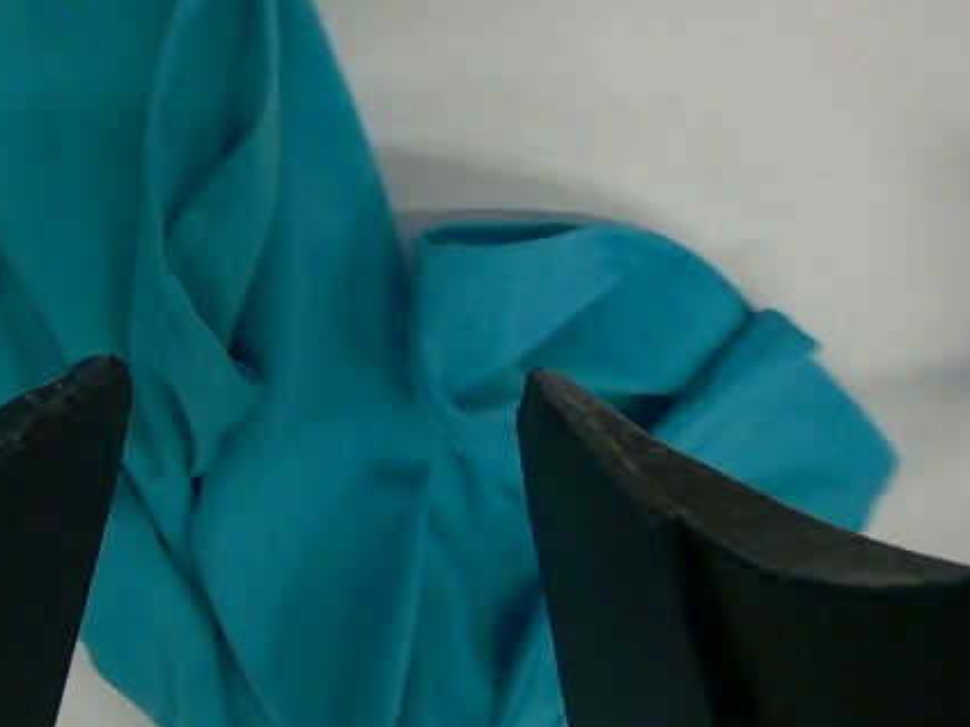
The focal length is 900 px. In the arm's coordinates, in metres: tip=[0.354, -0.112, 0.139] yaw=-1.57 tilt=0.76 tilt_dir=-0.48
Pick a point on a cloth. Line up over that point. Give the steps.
Cloth: at (317, 602)
Going straight down, the gripper lands at: (196, 279)
Error right in the picture ≈ 0.034 m
Error up in the picture ≈ -0.102 m
Picture right, in the arm's axes = (cos(yaw), sin(yaw)) = (cos(-1.57), sin(-1.57)) = (0.001, -1.000)
Picture up, in the arm's axes = (-sin(yaw), cos(yaw)) = (1.000, 0.001)
Move = error right · picture right + error up · picture up = 0.034 · (0.001, -1.000) + (-0.102) · (1.000, 0.001) = (-0.102, -0.034) m
Target = tip + move = (0.354, -0.112) + (-0.102, -0.034) = (0.252, -0.146) m
Length of the move = √((-0.102)² + (-0.034)²) = 0.108 m
Lined up already (within 0.02 m)? 0.108 ≥ 0.02, so no
